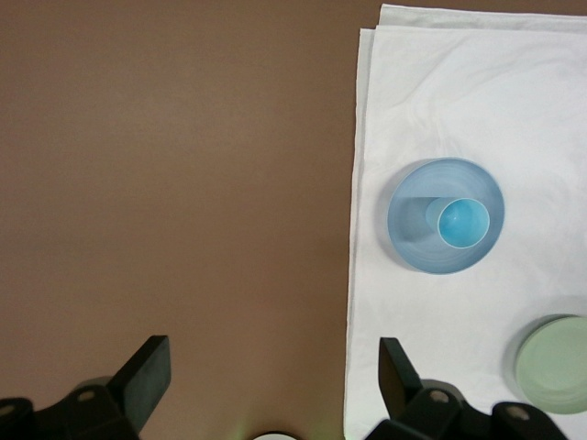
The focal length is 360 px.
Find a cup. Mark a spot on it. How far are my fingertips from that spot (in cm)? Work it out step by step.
Where the fingertips would meet: at (274, 358), depth: about 16.4 cm
Cup: at (462, 222), depth: about 56.4 cm
Ahead = object depth - fingertip depth = 56.4 - 16.4 = 40.0 cm
Right of the fingertips: about 27.5 cm
Down from the fingertips: about -6.5 cm
Total distance = sqrt(ahead^2 + right^2 + down^2) = sqrt(40.0^2 + 27.5^2 + (-6.5)^2) = 49.0 cm
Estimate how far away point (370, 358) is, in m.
0.657
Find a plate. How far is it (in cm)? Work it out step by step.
Location: (410, 229)
Opposite edges: (387, 215), (503, 215)
Span in pixels = 503 - 387 = 116 px
Actual span: about 19.9 cm
Distance from the camera = focal length * actual span / span in pixels = 360 * 19.9 / 116 = 61.8 cm
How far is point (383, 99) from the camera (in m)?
0.571
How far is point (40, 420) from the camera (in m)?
0.101
